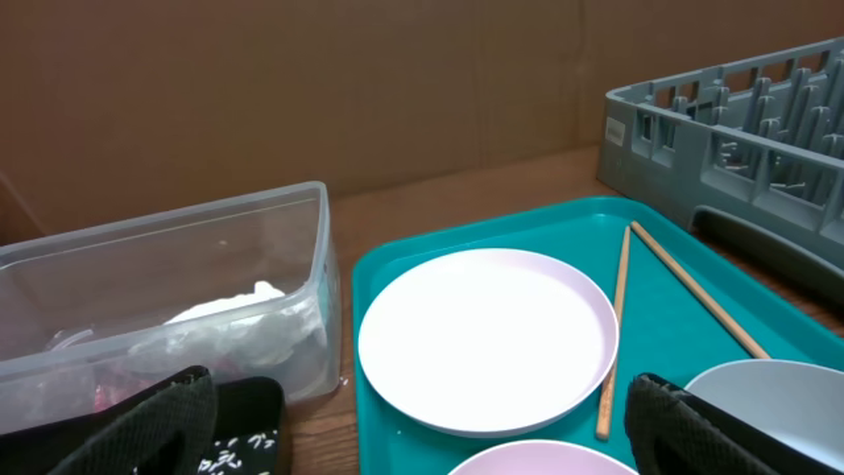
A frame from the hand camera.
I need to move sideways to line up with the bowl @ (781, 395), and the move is 0.19 m right.
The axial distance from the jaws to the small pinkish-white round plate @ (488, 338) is 0.19 m.
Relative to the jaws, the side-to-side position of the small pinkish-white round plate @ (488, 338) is 0.05 m right.
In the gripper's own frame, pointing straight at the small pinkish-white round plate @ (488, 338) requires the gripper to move down.
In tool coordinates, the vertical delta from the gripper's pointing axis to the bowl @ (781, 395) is 0.10 m down.
